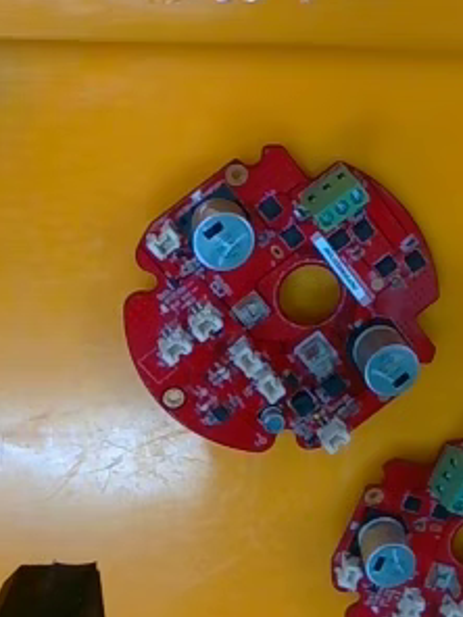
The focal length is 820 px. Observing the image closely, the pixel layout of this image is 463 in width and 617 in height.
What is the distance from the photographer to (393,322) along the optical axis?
246 mm

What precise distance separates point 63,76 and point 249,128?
0.052 m

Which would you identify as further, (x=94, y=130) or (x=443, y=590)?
(x=443, y=590)

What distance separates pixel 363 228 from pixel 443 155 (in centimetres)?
3.1

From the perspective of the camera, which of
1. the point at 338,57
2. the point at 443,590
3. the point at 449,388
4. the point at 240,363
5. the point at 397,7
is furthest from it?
the point at 443,590

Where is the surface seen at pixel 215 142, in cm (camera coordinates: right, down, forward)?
(-0.4, -4.6, 22.6)

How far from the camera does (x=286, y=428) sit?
0.253 metres

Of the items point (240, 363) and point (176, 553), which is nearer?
point (240, 363)

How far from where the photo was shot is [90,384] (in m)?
0.264

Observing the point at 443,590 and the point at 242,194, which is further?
the point at 443,590

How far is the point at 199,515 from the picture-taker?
288 mm

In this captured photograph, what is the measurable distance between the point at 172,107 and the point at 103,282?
5.7 cm

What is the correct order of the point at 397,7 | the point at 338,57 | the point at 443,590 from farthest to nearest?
the point at 443,590 → the point at 338,57 → the point at 397,7

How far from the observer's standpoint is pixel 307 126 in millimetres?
224

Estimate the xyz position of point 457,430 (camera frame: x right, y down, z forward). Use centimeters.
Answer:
(7.4, 4.0, 27.2)

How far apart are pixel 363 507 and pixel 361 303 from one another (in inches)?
2.99

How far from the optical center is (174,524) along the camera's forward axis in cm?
29.0

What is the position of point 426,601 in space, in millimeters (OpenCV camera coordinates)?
(67, 99, 288)

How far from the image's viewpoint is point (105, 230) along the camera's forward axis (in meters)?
0.239

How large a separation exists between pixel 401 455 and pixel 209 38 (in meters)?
0.170

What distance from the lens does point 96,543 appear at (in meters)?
0.294

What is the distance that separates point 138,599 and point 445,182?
0.183 m

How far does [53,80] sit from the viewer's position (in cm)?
21.8
